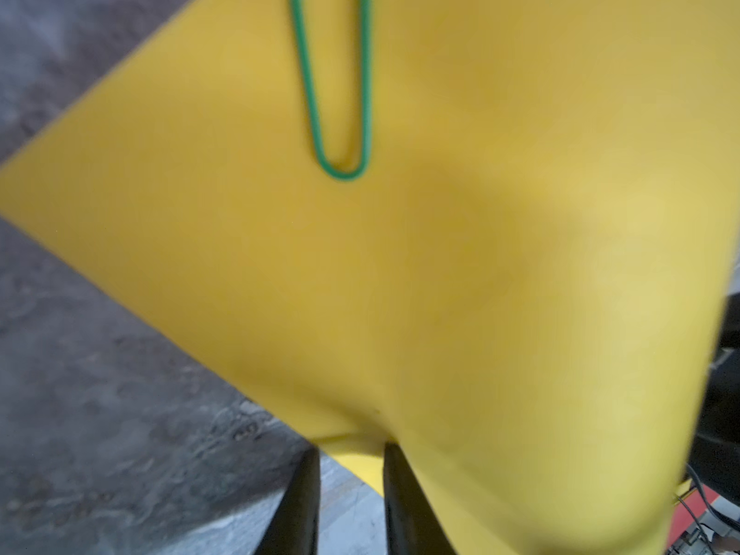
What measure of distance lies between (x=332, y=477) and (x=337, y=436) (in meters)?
0.017

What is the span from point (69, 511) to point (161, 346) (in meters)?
0.040

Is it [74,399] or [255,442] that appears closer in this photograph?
[74,399]

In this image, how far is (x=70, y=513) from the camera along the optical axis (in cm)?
6.0

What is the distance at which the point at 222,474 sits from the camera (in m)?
0.076

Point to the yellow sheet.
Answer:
[445, 264]

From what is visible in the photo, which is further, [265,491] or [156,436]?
[265,491]

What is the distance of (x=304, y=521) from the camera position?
65mm

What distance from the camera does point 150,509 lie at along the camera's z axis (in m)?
0.069

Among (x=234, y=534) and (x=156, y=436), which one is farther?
(x=234, y=534)

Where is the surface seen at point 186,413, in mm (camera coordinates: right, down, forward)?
(-40, 28, 65)

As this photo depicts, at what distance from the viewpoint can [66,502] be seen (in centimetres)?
5.9

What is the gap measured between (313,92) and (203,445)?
0.075m

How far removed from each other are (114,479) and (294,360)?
0.043 meters

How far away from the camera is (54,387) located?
0.166 feet

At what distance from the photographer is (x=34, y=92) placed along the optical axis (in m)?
0.038

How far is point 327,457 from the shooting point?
0.308ft

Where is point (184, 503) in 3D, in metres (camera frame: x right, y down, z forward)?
(-0.046, 0.053, 0.074)
